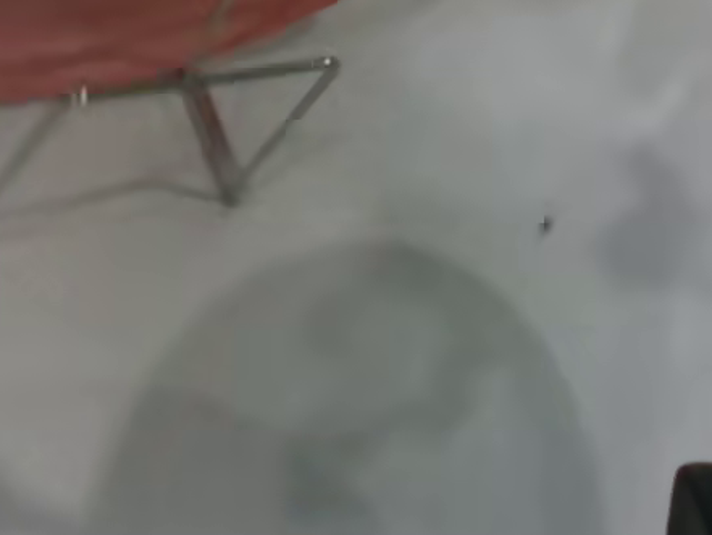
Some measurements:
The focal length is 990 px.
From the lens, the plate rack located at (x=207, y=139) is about 23.7 cm away.
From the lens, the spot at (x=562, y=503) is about 25.7 cm away.
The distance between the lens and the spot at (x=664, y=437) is 27.3 cm.
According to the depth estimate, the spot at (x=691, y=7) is 30.3 cm from the camera.
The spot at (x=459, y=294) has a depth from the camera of 25.6 cm.
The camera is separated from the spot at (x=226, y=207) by 23.6 cm.
